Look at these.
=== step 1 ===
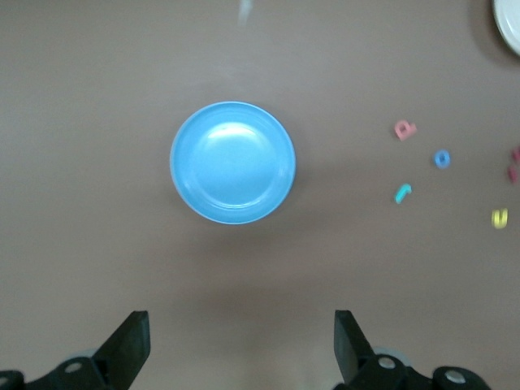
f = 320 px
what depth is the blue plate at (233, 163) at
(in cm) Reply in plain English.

The camera is 52.4 centimetres from the blue plate at (233, 163).

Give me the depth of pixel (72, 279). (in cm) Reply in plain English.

The camera is 57.1 centimetres from pixel (72, 279).

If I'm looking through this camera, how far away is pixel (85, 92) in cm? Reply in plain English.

It's 49.8 centimetres away.

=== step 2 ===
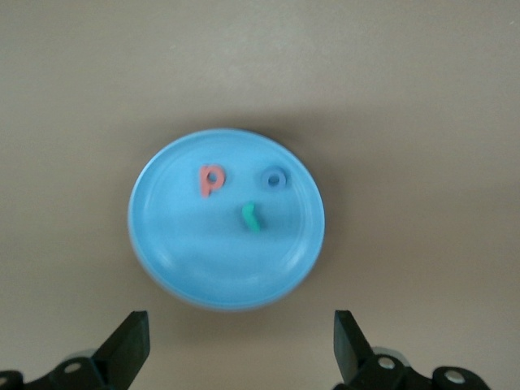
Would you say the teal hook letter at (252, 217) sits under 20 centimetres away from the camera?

nope

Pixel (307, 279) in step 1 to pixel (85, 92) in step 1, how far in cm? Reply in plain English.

Straight line: 49.1 centimetres.

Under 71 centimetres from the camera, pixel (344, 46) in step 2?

yep

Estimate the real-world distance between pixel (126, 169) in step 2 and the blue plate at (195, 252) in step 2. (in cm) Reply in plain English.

11.4 centimetres or so.

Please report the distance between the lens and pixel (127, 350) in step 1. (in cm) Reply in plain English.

Estimated at 12.6 centimetres.

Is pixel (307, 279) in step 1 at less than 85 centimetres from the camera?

yep

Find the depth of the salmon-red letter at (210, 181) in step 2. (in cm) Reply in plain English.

Somewhere near 32.5 centimetres.

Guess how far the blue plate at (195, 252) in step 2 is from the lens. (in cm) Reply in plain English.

34.9 centimetres or so.

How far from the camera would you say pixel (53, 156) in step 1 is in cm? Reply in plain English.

The depth is 52.0 centimetres.

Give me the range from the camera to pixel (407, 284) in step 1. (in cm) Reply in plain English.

Pixel (407, 284) in step 1 sits about 58.8 centimetres away.

